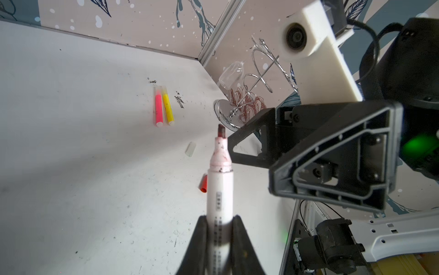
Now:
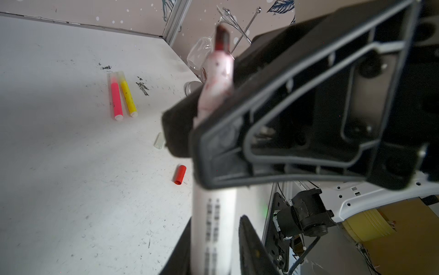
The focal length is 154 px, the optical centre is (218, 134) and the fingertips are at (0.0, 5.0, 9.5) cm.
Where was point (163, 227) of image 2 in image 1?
[188, 230]
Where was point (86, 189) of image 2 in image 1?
[130, 182]
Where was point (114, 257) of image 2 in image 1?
[146, 248]
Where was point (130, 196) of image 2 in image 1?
[162, 195]
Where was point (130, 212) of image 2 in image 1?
[162, 209]
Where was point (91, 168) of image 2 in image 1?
[135, 165]
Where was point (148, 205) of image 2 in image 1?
[177, 206]
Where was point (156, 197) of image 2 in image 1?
[184, 200]
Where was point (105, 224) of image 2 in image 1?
[141, 216]
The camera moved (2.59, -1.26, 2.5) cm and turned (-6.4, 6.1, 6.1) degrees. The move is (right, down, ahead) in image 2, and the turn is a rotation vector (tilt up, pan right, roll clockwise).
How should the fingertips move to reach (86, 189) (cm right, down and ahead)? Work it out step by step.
Match in image 1: (130, 182)
Lens distortion: small
With the camera's turn undone = (130, 182) rotated by (6.4, -6.1, -6.1) degrees = (115, 176)
Shift in x = 115 − 86 = 29 px
Pixels from centre = 115 − 218 = -103 px
Depth = (focal length × move right − pixels from centre × move ahead) ÷ shift = (154 × 2.59 − (-103) × 2.5) ÷ 29 = (398.86 − (-257.5)) ÷ 29 = 656.36 ÷ 29 = 22.6 cm
Right of the camera ≈ -19.3 cm
Down from the camera ≈ 7.6 cm
From the fingertips = (right, down, depth) − fingertips = (-19.3, 7.6, 22.6) − (0.0, 5.0, 9.5) = (-19.3, 2.6, 13.1) cm
Is that point where the fingertips would close? no
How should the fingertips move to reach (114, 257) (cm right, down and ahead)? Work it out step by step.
Match in image 1: (146, 248)
Lens distortion: small
With the camera's turn undone = (146, 248) rotated by (6.4, -6.1, -6.1) degrees = (143, 236)
Shift in x = 143 − 114 = 29 px
Pixels from centre = 143 − 218 = -75 px
Depth = (focal length × move right − pixels from centre × move ahead) ÷ shift = (154 × 2.59 − (-75) × 2.5) ÷ 29 = (398.86 − (-187.5)) ÷ 29 = 586.36 ÷ 29 = 20.2 cm
Right of the camera ≈ -13.6 cm
Down from the camera ≈ 15.2 cm
From the fingertips = (right, down, depth) − fingertips = (-13.6, 15.2, 20.2) − (0.0, 5.0, 9.5) = (-13.6, 10.2, 10.7) cm
Is that point where the fingertips would close? no
